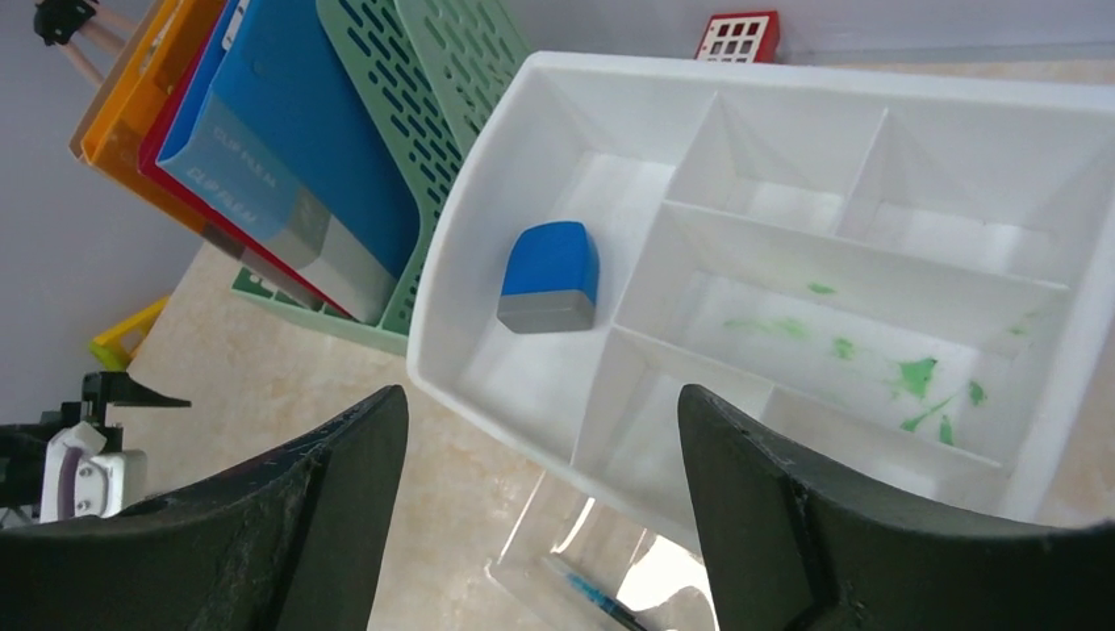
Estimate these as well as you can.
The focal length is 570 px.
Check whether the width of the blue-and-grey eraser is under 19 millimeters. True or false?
false
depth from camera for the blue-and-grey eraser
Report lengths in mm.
Approximately 265 millimeters.
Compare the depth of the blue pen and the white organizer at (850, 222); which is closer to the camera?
The nearer one is the white organizer.
